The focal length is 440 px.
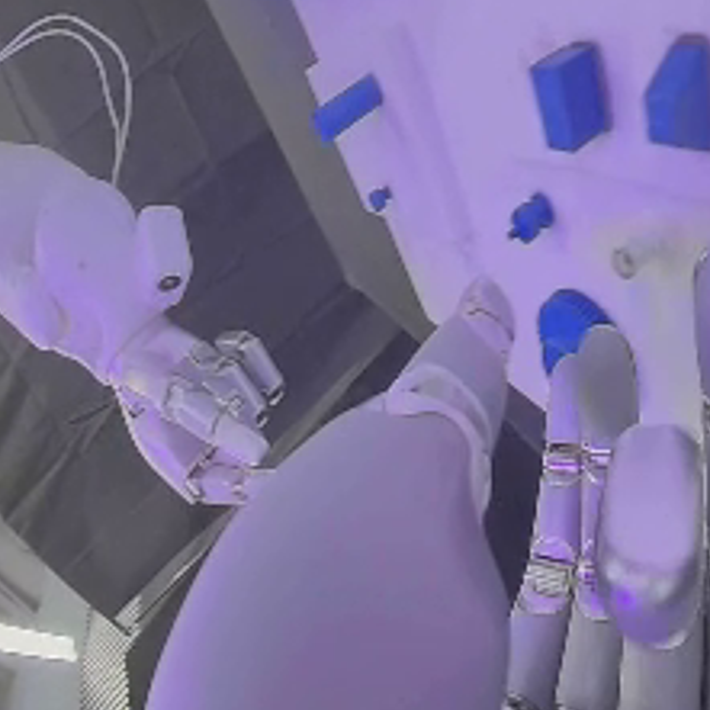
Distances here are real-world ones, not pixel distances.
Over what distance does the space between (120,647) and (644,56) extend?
5.798ft

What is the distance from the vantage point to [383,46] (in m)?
0.212

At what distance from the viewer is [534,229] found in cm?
17.2

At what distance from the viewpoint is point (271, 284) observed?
1.317 meters

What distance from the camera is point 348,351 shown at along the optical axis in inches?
52.77

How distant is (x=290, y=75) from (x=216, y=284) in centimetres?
87.2

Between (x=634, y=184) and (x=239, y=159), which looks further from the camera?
(x=239, y=159)

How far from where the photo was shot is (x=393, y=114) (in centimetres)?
23.8

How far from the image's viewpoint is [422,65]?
0.661 feet

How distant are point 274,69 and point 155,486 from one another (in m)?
1.019

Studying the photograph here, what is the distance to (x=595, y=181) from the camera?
138mm

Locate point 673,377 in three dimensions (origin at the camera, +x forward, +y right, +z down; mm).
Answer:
(142, 124, 2)

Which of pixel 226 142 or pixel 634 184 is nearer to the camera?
pixel 634 184

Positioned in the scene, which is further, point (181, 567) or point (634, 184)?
point (181, 567)

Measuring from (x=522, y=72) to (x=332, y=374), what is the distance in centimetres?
121.3

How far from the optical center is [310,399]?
52.12 inches

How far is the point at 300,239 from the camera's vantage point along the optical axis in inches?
51.35

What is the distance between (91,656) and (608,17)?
2.018 metres

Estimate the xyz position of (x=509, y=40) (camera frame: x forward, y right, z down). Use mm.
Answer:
(139, 48, -92)

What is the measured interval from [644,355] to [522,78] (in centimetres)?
10.0

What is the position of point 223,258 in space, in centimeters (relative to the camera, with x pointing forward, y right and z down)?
(125.7, -37.7, -22.4)

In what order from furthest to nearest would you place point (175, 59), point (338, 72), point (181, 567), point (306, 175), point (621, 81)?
point (181, 567) > point (175, 59) > point (306, 175) > point (338, 72) > point (621, 81)

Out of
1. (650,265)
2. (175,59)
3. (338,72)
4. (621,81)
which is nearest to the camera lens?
(621,81)
